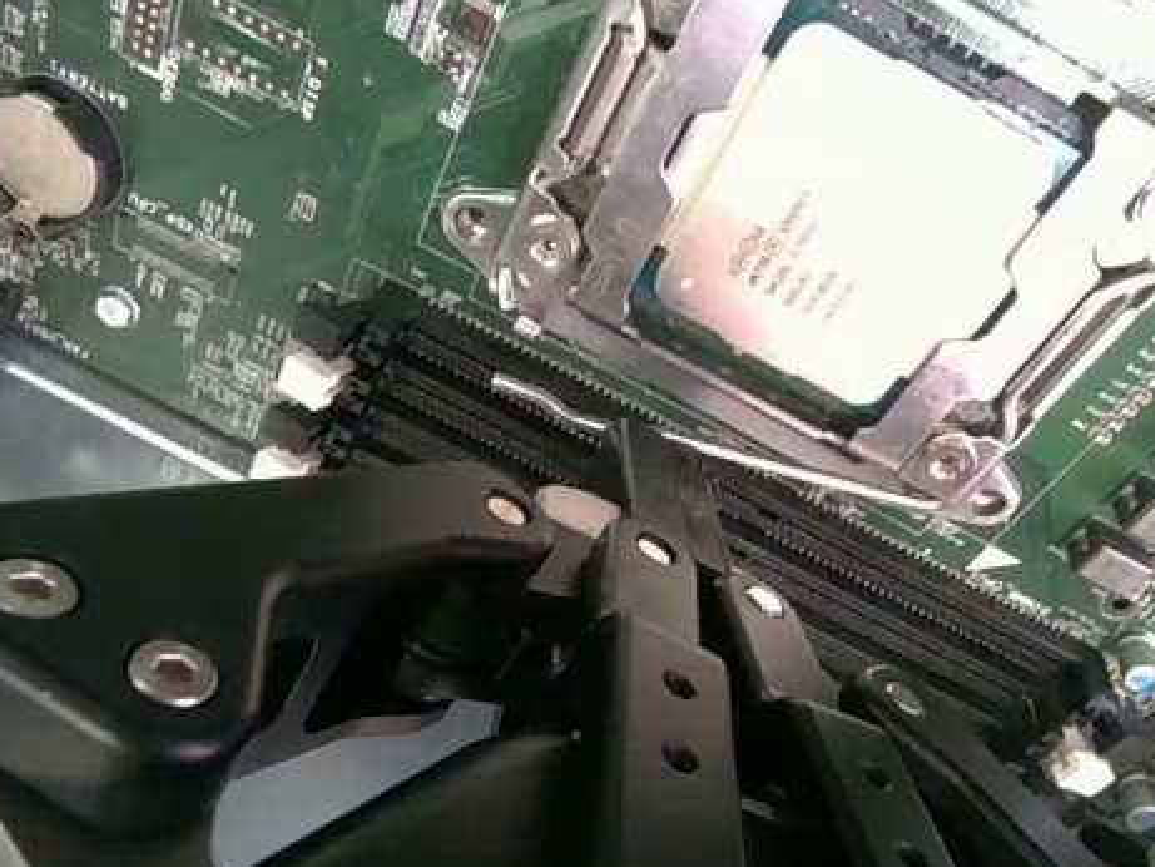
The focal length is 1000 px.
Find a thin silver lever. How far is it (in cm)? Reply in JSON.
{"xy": [534, 399], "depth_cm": 16.8}
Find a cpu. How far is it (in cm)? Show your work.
Position in the image: (883, 189)
Opposite edges: (776, 370), (924, 74)
Apparent size = √((924 - 776)² + (370 - 74)²) = 331 px
Physical size ≈ 4.4 cm
Distance = focal length × physical size / apparent size = 1000 × 4.4 / 331 = 13.3 cm
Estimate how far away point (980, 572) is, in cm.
17.4
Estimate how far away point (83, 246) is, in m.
0.17
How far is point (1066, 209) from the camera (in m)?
0.13
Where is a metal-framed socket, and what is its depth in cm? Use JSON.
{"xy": [607, 114], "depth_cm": 13.5}
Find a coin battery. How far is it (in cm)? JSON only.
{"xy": [43, 161], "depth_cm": 15.7}
